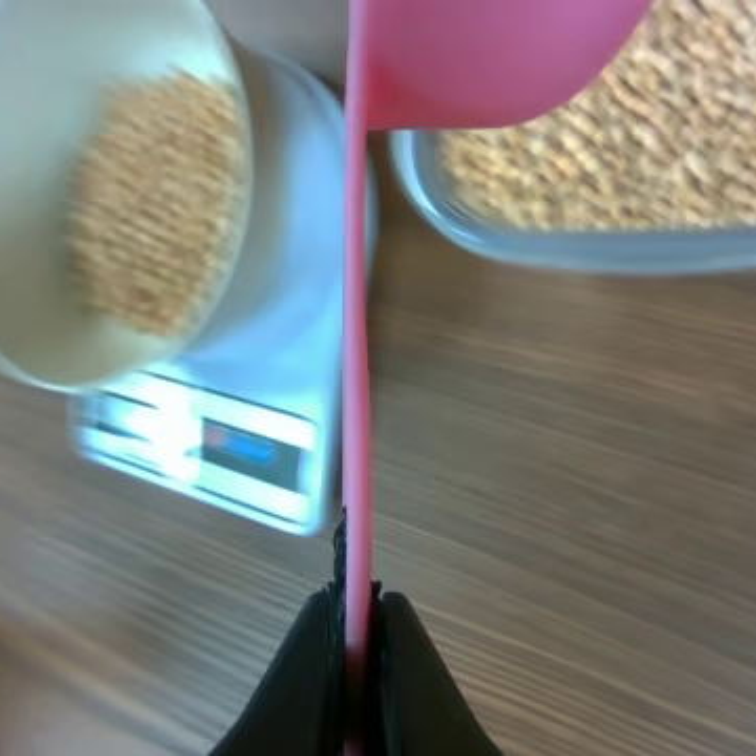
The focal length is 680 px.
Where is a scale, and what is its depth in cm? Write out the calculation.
Location: (215, 423)
Edge pixels: (190, 497), (338, 104)
Size in the image = √((338 − 190)² + (497 − 104)²) = 420 px
Physical size ≈ 20.5 cm
Depth = focal length × physical size ÷ size in the image = 680 × 20.5 ÷ 420 = 33.2 cm
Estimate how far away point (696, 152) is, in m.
0.226
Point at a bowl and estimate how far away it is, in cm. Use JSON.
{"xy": [673, 250], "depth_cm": 20.4}
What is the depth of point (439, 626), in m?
0.317
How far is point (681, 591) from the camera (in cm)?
27.2
